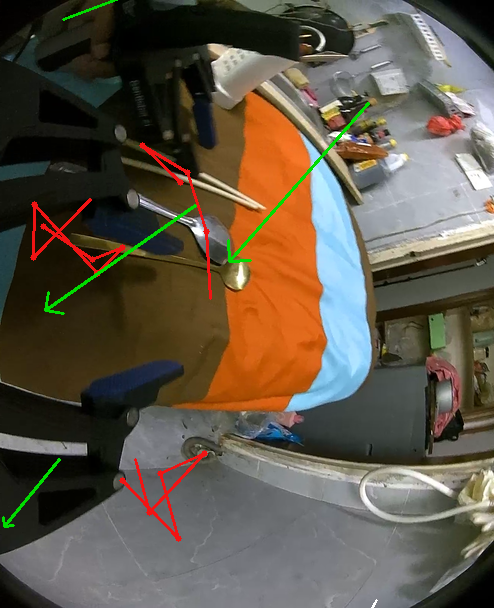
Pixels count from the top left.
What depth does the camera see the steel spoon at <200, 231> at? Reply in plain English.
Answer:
The steel spoon at <200, 231> is at a depth of 17.0 centimetres.
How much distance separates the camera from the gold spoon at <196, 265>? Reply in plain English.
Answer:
The distance between the lens and the gold spoon at <196, 265> is 16.9 centimetres.
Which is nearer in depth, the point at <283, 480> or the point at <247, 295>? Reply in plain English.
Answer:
For the point at <283, 480> versus the point at <247, 295>, closer to the camera is the point at <247, 295>.
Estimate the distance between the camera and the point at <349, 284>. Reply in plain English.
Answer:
The point at <349, 284> is at a depth of 35.4 centimetres.
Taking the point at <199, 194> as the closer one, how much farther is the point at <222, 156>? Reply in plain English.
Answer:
Seen from the camera, the point at <222, 156> lies further off than the point at <199, 194> by about 3.2 centimetres.
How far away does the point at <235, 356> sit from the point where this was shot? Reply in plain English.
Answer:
Relative to the camera, the point at <235, 356> sits at a depth of 18.8 centimetres.
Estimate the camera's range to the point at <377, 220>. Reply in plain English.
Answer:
Judging by eye, the point at <377, 220> is 68.2 centimetres from the camera.
